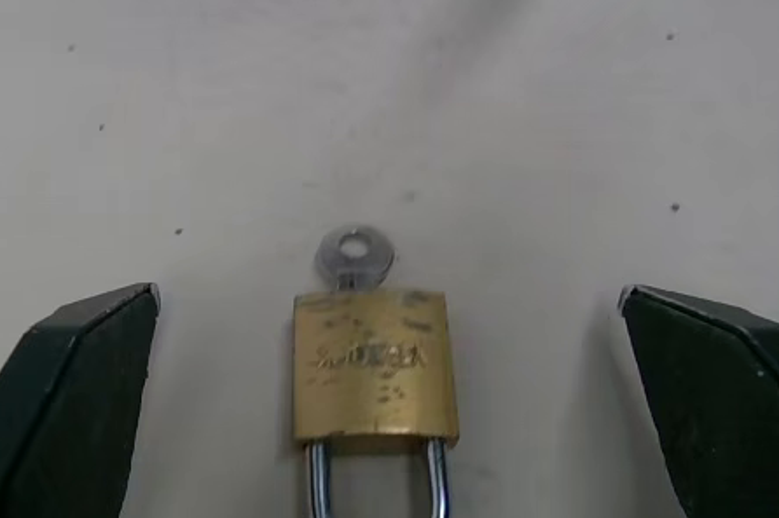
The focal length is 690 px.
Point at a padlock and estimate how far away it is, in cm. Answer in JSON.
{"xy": [374, 372], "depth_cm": 9.1}
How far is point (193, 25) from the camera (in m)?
0.135
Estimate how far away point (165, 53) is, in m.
0.132
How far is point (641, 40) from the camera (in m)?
0.131
